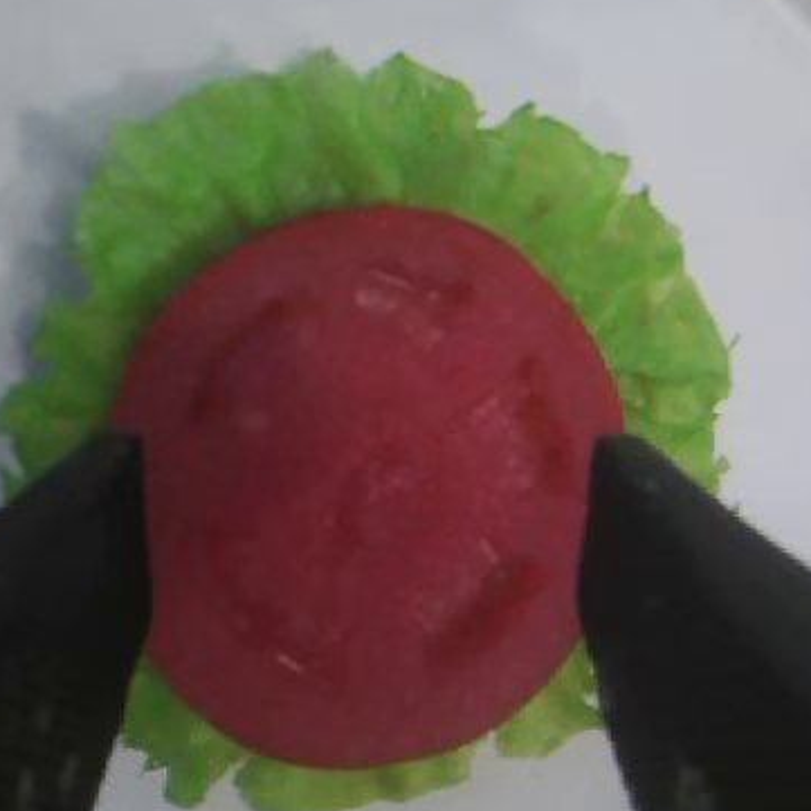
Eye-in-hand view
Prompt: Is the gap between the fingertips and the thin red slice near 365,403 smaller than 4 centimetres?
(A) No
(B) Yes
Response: B

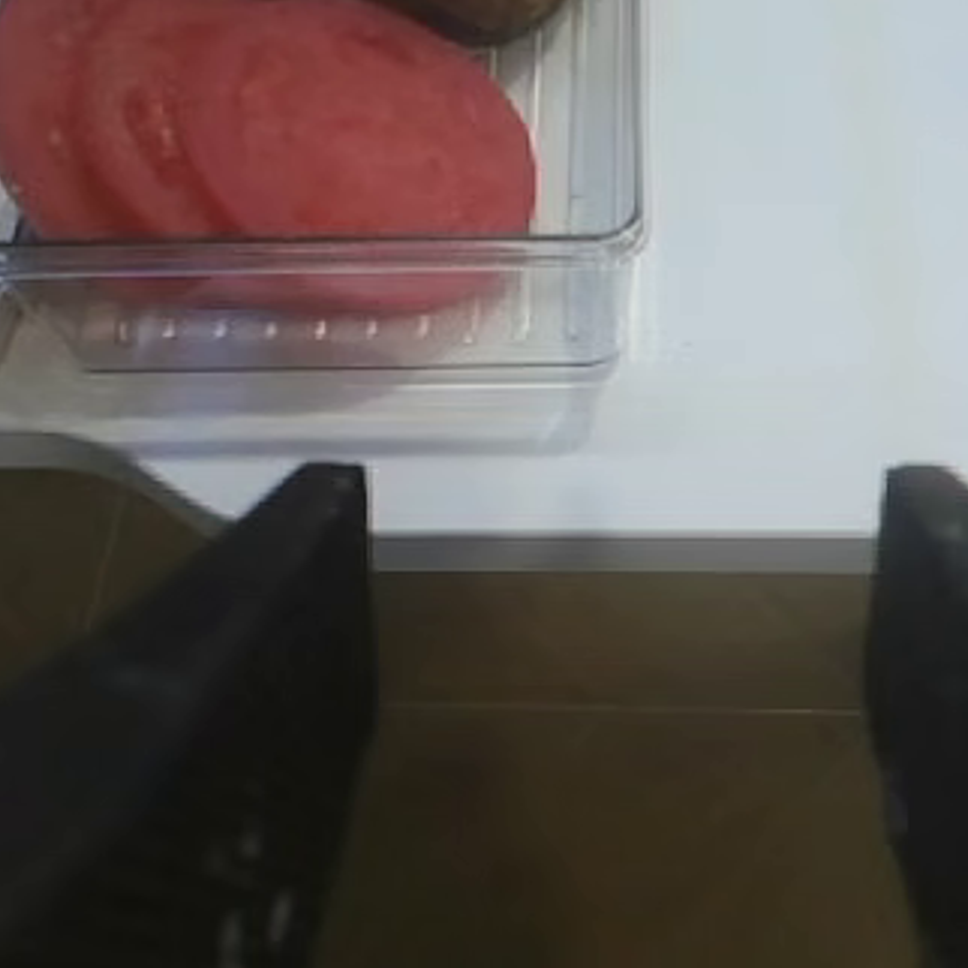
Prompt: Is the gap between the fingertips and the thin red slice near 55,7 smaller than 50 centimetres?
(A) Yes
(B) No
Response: A

